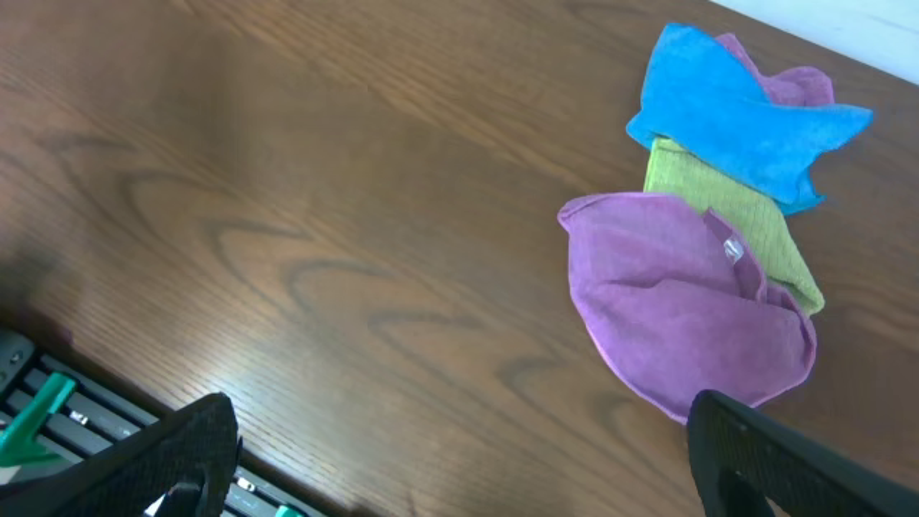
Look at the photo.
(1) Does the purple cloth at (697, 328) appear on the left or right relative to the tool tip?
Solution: Right.
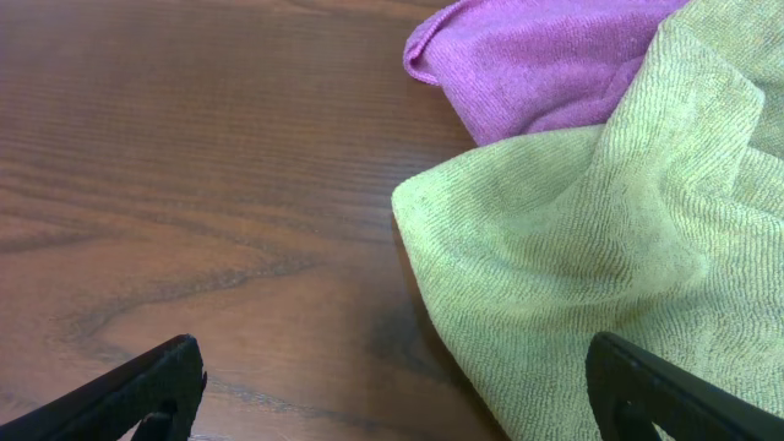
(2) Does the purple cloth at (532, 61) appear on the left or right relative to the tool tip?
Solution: Right.
